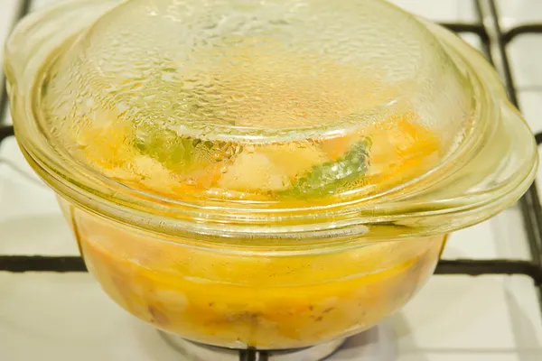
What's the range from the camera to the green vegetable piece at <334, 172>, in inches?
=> 18 in
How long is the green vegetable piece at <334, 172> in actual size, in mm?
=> 44 mm
